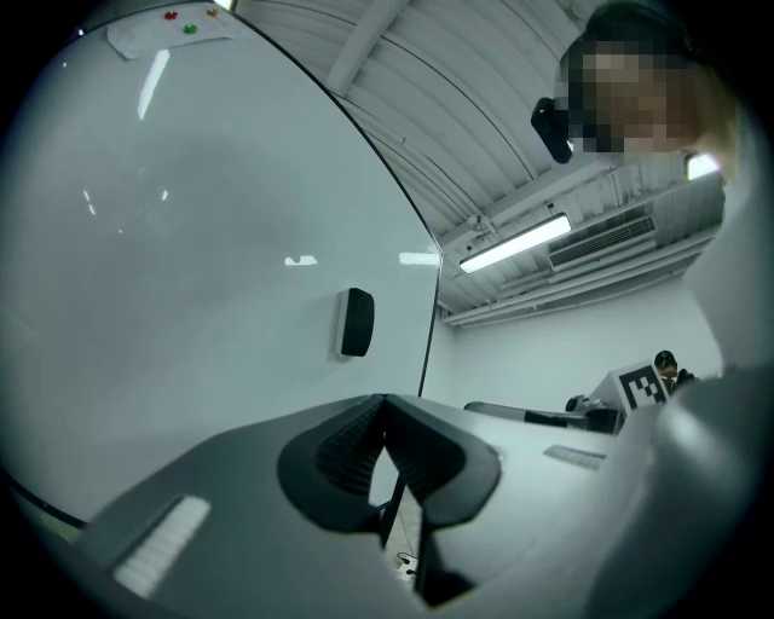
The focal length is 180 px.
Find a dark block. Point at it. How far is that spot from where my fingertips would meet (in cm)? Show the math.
Where the fingertips would meet: pixel (400, 391), depth ≈ 11.0 cm
Dark block: pixel (357, 320), depth ≈ 29.7 cm
Forward = object depth - fingertip depth = 29.7 - 11.0 = 18.7 cm
Right of the fingertips ≈ -5.8 cm
Down from the fingertips ≈ -3.1 cm
Total distance = √(forward² + right² + down²) = √(18.7² + (-5.8)² + (-3.1)²) = 19.8 cm
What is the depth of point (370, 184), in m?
0.370
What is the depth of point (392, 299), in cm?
40.9
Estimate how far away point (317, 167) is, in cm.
25.9
